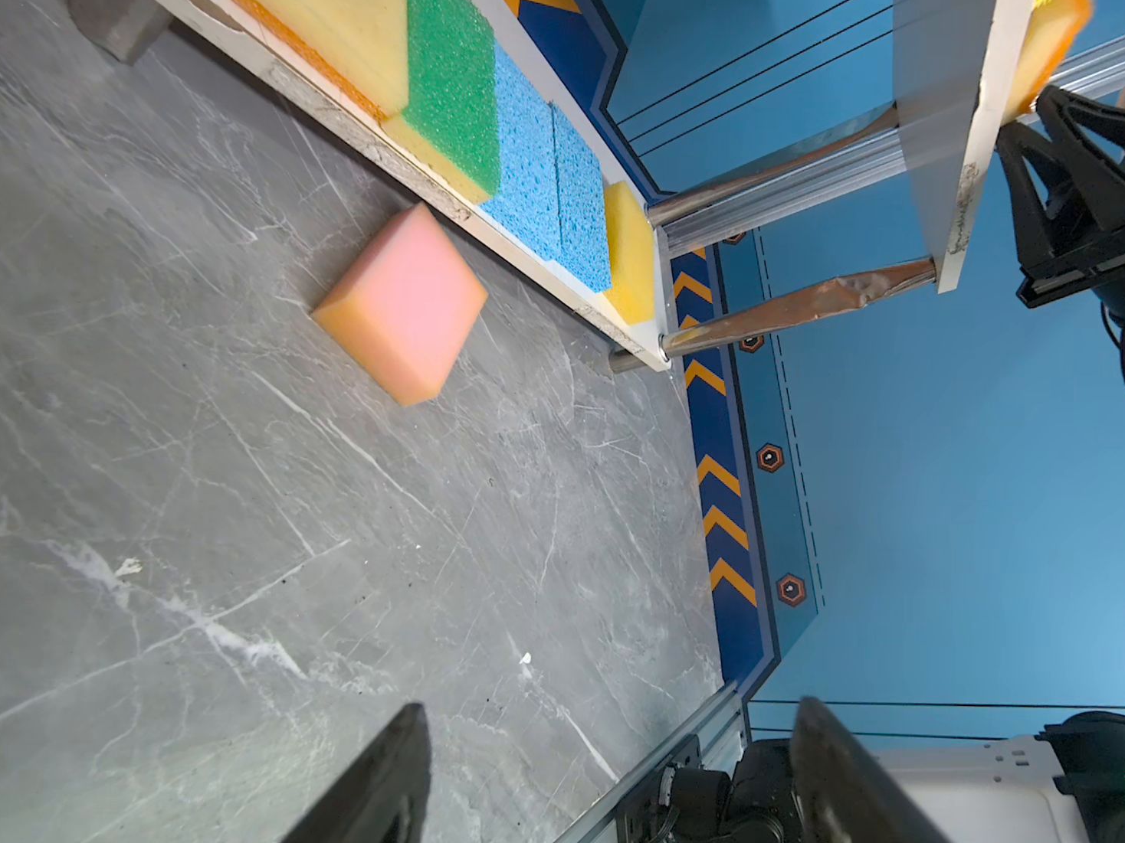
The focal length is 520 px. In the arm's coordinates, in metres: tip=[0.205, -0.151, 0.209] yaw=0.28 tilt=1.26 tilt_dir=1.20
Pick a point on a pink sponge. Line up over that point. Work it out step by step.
Pink sponge: at (399, 312)
Where the gripper would land: (97, 707)
Error right in the picture ≈ 0.066 m
Error up in the picture ≈ 0.185 m
Picture right, in the arm's axes = (cos(yaw), sin(yaw)) = (cos(0.28), sin(0.28)) = (0.961, 0.276)
Picture up, in the arm's axes = (-sin(yaw), cos(yaw)) = (-0.276, 0.961)
Move = error right × picture right + error up × picture up = 0.066 × (0.961, 0.276) + 0.185 × (-0.276, 0.961) = (0.012, 0.196) m
Target = tip + move = (0.205, -0.151) + (0.012, 0.196) = (0.217, 0.045) m
Length of the move = √(0.012² + 0.196²) = 0.196 m
Lined up to begin with (within 0.02 m)? 0.196 ≥ 0.02, so no
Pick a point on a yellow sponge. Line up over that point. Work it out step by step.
Yellow sponge: at (629, 232)
Where the gripper would land: (97, 707)
Error right in the picture ≈ 0.242 m
Error up in the picture ≈ 0.356 m
Picture right, in the arm's axes = (cos(yaw), sin(yaw)) = (cos(0.28), sin(0.28)) = (0.961, 0.276)
Picture up, in the arm's axes = (-sin(yaw), cos(yaw)) = (-0.276, 0.961)
Move = error right × picture right + error up × picture up = 0.242 × (0.961, 0.276) + 0.356 × (-0.276, 0.961) = (0.134, 0.409) m
Target = tip + move = (0.205, -0.151) + (0.134, 0.409) = (0.339, 0.258) m
Length of the move = √(0.134² + 0.409²) = 0.430 m
Lined up to begin with (within 0.02 m)? 0.430 ≥ 0.02, so no
